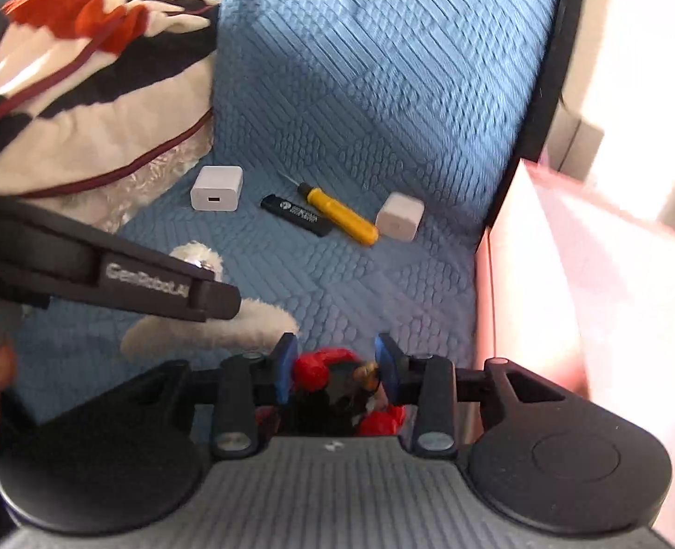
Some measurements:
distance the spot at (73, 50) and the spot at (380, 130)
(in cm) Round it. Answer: approximately 34 cm
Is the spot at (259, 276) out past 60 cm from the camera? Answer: no
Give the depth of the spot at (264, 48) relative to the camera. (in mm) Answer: approximately 323 mm
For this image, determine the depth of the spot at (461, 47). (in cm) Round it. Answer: approximately 26 cm
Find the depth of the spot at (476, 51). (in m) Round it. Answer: approximately 0.26 m
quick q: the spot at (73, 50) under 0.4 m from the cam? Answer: yes
